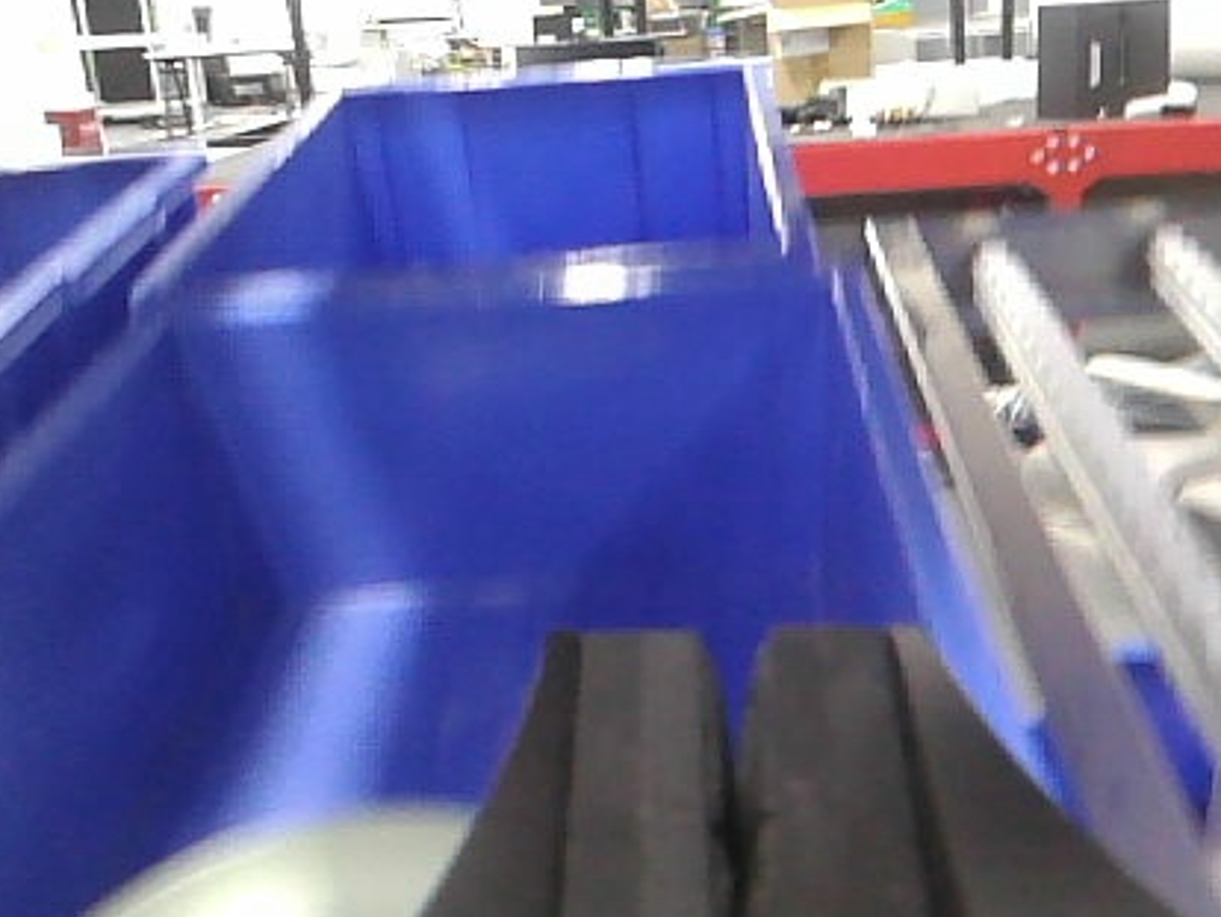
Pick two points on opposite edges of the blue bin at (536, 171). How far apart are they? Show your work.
Actual span ≈ 33.8 cm
Endpoints: (233, 191), (787, 156)
Span in the image = √((787 - 233)² + (191 - 156)²) = 555 px
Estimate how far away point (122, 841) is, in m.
0.59
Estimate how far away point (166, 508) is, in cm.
67.0
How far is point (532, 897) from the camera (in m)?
0.09
